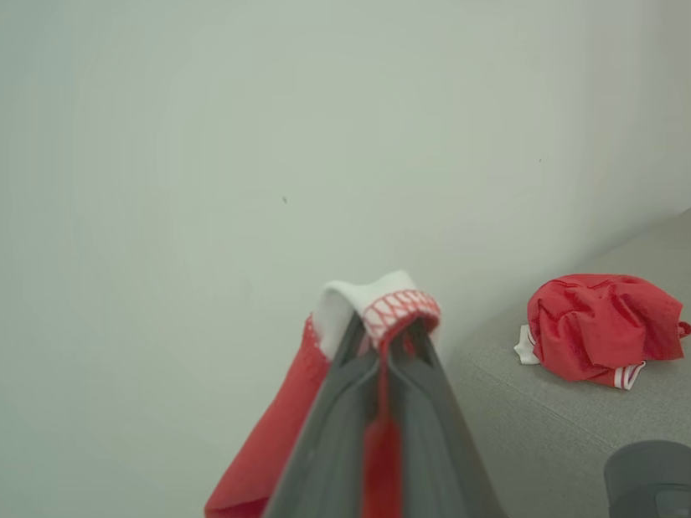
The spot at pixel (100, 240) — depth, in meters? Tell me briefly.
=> The estimated depth of the spot at pixel (100, 240) from the camera is 0.493 m.
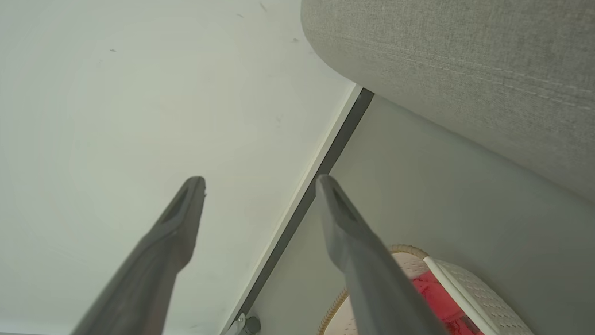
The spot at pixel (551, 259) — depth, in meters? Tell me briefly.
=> The estimated depth of the spot at pixel (551, 259) from the camera is 0.376 m.
